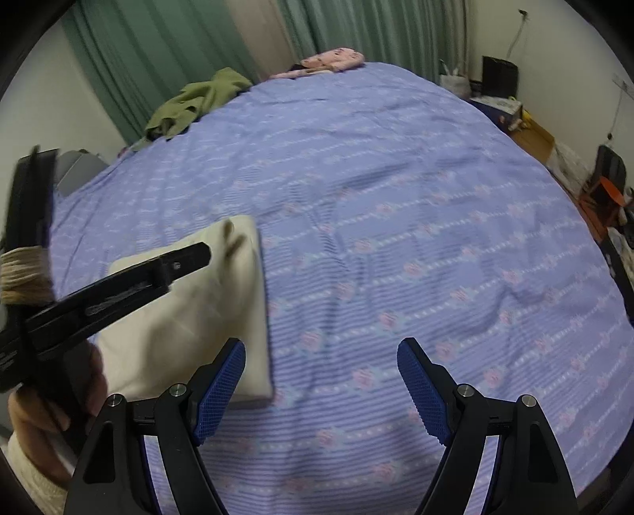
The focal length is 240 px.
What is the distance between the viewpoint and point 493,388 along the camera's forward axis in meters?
0.185

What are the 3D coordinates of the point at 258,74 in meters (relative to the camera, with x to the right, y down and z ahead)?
(-0.479, -1.517, 1.374)

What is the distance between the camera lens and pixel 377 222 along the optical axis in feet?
1.039

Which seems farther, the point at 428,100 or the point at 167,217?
the point at 428,100

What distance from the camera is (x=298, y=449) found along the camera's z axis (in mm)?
194

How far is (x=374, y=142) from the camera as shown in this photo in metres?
0.418

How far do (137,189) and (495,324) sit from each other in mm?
913

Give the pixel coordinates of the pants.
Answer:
(198,317)

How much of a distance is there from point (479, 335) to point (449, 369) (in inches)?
2.04

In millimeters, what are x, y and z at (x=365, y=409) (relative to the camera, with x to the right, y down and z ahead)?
(43, 132, 206)

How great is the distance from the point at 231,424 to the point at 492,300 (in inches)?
12.75

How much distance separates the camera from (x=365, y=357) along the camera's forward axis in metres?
0.234

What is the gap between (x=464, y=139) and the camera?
39.7cm

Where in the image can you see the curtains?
[159, 44]

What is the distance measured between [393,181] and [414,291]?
0.615 ft

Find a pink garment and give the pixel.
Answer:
(333, 60)

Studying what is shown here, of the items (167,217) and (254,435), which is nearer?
(254,435)

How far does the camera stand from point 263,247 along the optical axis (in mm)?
331

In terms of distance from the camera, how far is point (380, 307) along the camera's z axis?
25.8 cm

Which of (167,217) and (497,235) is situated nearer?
(497,235)
